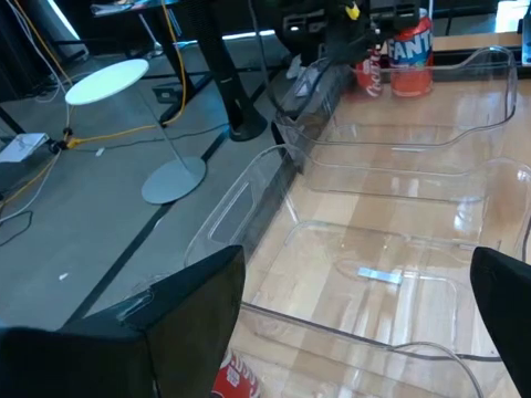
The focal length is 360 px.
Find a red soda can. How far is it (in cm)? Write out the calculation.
Pixel: (410, 54)
Opposite edges: (388, 53), (431, 53)
Size in pixels = 431 - 388 = 43 px
Real size: about 6.4 cm
Depth = focal length * real size / size in pixels = 360 * 6.4 / 43 = 53.6 cm
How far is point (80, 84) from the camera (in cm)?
172.1
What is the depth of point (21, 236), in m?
2.086
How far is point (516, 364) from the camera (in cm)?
8.3
